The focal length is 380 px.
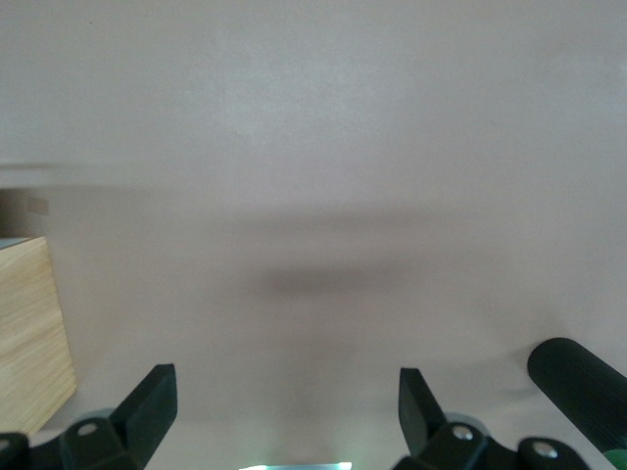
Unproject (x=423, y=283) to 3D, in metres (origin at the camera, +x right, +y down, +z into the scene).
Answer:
(0.167, 0.073, 0.587)

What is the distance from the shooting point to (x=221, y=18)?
1.618 ft

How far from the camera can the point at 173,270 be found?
572mm

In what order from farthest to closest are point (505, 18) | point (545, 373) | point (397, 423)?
1. point (397, 423)
2. point (545, 373)
3. point (505, 18)

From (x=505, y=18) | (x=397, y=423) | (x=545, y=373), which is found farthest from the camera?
(x=397, y=423)

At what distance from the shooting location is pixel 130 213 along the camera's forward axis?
0.550m

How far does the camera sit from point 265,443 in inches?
25.53

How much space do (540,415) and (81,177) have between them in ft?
2.728

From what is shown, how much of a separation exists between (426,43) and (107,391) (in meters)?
0.721

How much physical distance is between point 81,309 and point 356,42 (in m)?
0.565

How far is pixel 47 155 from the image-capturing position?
528 mm

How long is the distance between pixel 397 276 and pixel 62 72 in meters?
0.550

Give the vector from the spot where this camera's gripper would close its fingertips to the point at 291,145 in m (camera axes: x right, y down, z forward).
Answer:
(-0.024, -0.188, 0.369)

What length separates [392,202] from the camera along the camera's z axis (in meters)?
0.556

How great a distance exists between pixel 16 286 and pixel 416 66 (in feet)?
2.019

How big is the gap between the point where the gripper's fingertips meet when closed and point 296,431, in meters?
0.554

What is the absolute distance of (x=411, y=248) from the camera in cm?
57.3

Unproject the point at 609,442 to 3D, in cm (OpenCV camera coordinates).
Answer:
(35.0, 24.5, 44.9)

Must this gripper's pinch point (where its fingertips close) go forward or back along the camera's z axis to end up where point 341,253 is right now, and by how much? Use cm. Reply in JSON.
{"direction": "forward", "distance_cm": 40.8}

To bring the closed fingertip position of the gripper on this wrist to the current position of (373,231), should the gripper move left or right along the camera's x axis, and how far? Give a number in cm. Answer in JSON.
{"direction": "right", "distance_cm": 9.7}

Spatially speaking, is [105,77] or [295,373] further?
[295,373]

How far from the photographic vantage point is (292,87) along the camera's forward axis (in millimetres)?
515

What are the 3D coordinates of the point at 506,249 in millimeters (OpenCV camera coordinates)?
(291, 19, 577)

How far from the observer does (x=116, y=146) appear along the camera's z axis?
527 mm

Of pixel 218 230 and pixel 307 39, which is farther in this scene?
pixel 218 230

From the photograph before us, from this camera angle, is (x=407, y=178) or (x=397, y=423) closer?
(x=407, y=178)

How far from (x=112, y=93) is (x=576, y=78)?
64.0 centimetres
